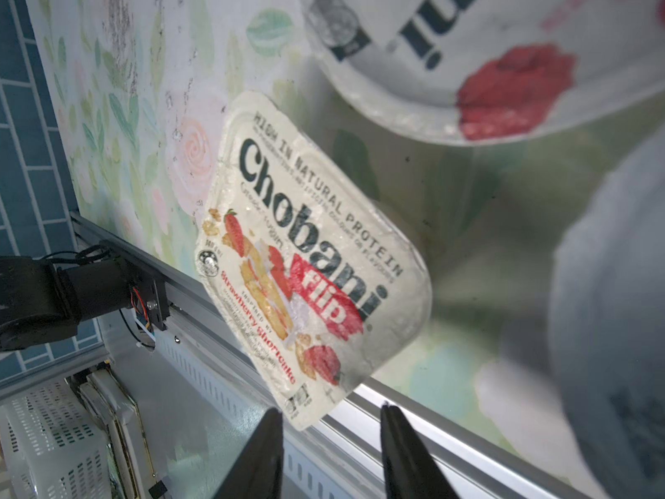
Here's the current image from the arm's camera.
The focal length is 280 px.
Query: If a banner gradually covered the image from the top down, which of the round Chobani cup at pixel (x=456, y=70) or the strawberry Chobani Flip at pixel (x=314, y=274) would be hidden first?
Result: the round Chobani cup
Query: To get the round Chobani cup at pixel (x=456, y=70) sharp after focusing on the strawberry Chobani Flip at pixel (x=314, y=274), would the focus have to move farther out?
Result: no
Query: If the arm swaps the places of the strawberry Chobani Flip at pixel (x=314, y=274) and the round Chobani cup at pixel (x=456, y=70), which way does the round Chobani cup at pixel (x=456, y=70) travel in the image, right or left?
Result: left
Query: Starting a slow upward pan at the bottom of the picture, which would a viewer see before the other: the round Chobani cup at pixel (x=456, y=70) or the strawberry Chobani Flip at pixel (x=314, y=274)?
Result: the strawberry Chobani Flip
Query: Turning the camera which way, left or right, would fail to move the round Chobani cup at pixel (x=456, y=70) toward the centre of the frame?
Result: left
